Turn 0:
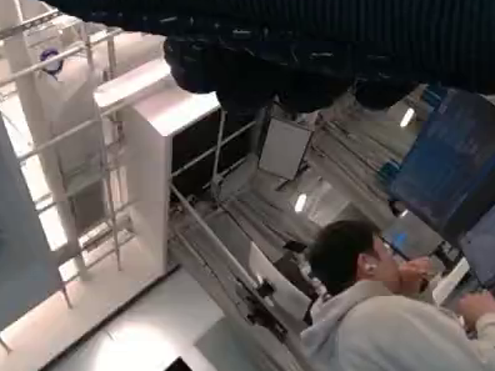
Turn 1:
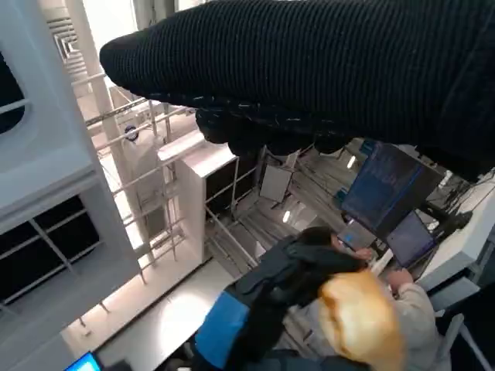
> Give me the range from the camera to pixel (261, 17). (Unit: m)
0.067 metres
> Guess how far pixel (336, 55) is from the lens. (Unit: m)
0.062 metres
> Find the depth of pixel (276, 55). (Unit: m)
0.066 metres
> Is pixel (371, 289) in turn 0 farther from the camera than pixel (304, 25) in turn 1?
yes
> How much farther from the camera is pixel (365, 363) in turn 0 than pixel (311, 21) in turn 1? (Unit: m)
1.019 metres
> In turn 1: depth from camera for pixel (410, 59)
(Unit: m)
0.057 metres
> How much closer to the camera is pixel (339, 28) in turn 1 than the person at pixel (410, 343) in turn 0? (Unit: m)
0.959 metres
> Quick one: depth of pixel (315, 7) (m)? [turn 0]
0.065 metres
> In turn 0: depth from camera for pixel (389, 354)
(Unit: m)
1.044 metres
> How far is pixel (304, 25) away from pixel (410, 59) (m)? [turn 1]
0.022 metres
